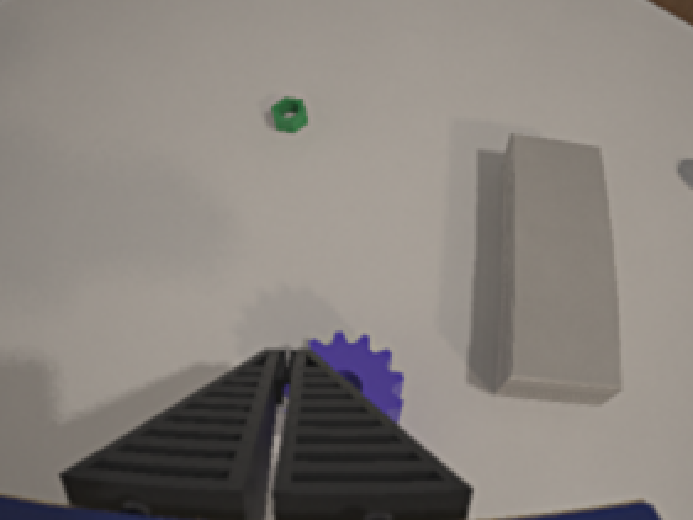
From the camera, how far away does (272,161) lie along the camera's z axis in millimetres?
249

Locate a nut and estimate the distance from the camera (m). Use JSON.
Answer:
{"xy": [289, 109], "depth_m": 0.262}

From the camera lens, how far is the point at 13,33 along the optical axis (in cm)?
33.0

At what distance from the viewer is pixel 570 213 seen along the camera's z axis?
0.663 ft

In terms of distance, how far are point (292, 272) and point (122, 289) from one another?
7.4cm

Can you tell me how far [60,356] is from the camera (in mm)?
204

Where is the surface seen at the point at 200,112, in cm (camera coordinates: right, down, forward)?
(-7.5, -7.7, 26.8)

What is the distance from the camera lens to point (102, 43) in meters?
0.309

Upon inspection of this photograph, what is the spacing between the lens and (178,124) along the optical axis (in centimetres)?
26.5

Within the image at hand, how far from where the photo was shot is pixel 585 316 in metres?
0.180

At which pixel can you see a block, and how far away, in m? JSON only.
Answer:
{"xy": [558, 274], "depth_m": 0.189}

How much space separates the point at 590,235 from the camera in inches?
7.75

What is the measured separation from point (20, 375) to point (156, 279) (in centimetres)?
7.4

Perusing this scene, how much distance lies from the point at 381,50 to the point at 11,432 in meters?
0.262

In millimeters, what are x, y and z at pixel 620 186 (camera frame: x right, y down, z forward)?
(129, -35, 235)
